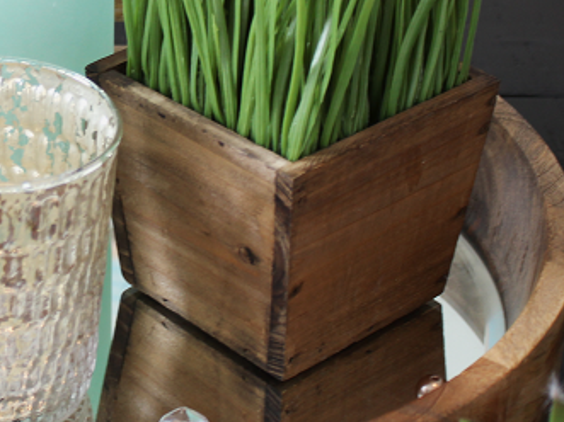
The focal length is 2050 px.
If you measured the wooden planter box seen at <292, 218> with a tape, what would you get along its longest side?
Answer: ~13.9 centimetres.
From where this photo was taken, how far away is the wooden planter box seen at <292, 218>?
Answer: ~77.7 centimetres.
